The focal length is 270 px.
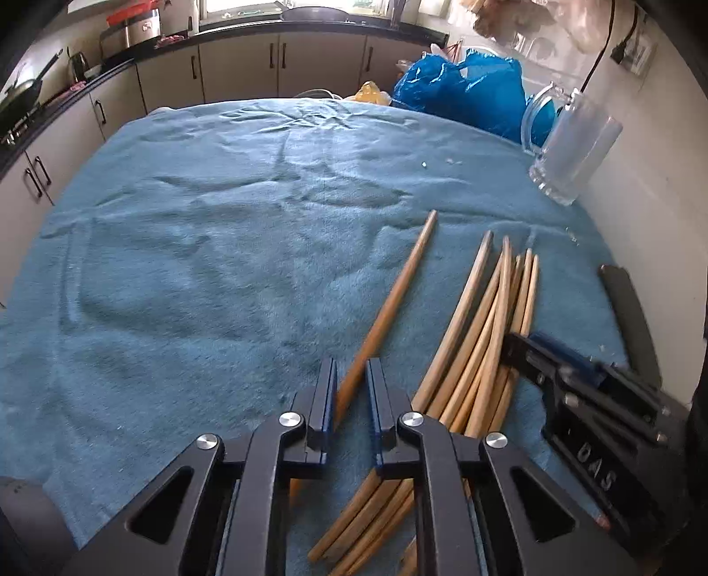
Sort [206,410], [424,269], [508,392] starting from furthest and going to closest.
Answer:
1. [424,269]
2. [508,392]
3. [206,410]

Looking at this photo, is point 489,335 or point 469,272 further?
point 469,272

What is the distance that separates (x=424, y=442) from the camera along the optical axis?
64 millimetres

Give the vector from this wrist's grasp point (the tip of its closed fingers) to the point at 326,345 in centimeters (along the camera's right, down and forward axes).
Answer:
(-1.2, -1.0, 0.5)

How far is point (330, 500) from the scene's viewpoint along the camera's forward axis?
0.098 meters

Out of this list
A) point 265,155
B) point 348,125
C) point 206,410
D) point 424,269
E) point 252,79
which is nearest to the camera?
point 206,410

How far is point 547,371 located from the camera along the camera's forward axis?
103 millimetres

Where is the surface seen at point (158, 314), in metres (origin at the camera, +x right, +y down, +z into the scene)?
(-0.110, 0.010, 0.127)

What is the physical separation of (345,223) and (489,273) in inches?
4.21

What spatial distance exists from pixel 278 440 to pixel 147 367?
101mm

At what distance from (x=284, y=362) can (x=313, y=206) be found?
0.359 feet

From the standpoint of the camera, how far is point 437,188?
8.53 inches

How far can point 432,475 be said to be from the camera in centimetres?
5.1

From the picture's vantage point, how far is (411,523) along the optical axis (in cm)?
9.3

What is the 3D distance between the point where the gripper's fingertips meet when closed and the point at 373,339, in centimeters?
1.9

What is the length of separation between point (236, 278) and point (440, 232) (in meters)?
0.143

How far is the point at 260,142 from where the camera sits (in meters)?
0.219

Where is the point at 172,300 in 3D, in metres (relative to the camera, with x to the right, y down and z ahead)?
(-0.103, 0.002, 0.133)

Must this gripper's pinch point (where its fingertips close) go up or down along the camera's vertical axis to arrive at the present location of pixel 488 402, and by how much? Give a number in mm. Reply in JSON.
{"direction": "down", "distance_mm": 22}

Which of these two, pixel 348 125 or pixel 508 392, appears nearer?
pixel 508 392

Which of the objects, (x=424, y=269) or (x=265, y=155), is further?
(x=265, y=155)

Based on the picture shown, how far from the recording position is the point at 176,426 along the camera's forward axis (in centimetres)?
10.1

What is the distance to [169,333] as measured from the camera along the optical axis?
0.124 m

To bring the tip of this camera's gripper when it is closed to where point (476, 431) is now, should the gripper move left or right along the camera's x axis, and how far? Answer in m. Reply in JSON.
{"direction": "right", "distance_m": 0.063}

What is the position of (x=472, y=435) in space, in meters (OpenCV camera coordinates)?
(0.060, 0.069, 0.113)

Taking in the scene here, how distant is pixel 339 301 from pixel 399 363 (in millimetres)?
47

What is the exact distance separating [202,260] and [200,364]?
65mm
